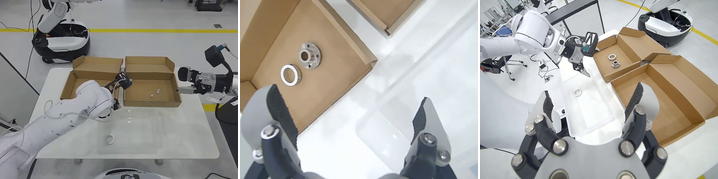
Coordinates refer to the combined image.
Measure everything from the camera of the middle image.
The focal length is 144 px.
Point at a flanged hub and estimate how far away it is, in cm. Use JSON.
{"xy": [309, 55], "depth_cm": 29.0}
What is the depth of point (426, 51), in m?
0.239
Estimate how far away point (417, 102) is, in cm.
26.3
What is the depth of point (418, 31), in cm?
23.7
